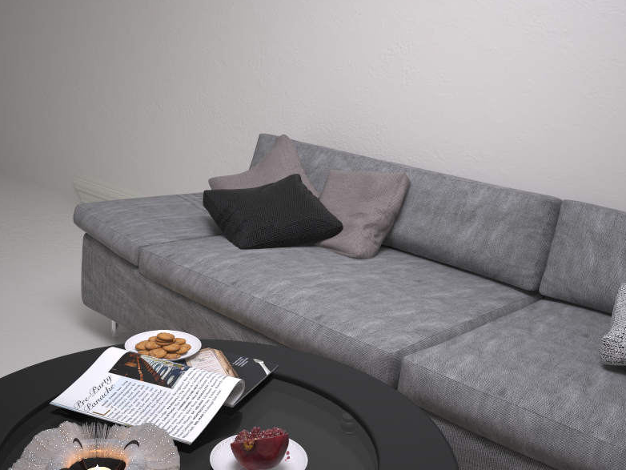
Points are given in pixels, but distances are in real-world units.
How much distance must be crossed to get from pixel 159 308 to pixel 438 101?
4.58 ft

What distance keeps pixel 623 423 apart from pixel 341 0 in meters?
2.32

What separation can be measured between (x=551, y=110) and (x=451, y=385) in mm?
1357

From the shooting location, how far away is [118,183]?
15.1 ft

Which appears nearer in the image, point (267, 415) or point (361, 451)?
point (361, 451)

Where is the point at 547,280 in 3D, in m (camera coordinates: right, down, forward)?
(0.77, 0.15, 2.30)

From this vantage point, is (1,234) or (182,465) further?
(1,234)

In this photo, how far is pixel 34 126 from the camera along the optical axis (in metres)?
5.24

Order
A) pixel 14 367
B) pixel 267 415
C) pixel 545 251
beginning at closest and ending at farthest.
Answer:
1. pixel 267 415
2. pixel 545 251
3. pixel 14 367

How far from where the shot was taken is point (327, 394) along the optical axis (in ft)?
4.94

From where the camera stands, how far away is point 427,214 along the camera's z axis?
8.43ft

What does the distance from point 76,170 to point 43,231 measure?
88 centimetres

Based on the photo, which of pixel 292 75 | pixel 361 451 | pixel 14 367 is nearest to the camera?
pixel 361 451

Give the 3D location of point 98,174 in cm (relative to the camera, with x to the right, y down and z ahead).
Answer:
(-141, -39, 475)

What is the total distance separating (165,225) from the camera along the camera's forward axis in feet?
8.72

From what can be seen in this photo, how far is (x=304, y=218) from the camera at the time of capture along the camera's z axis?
255cm

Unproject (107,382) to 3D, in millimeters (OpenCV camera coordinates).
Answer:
(-404, 291, 1434)

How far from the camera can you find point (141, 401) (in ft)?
4.53

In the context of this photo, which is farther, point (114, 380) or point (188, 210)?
point (188, 210)

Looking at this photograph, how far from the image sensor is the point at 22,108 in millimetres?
5337

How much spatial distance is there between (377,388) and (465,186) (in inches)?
45.9

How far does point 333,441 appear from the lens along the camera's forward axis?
133 cm

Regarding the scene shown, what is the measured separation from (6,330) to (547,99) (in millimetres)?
2232
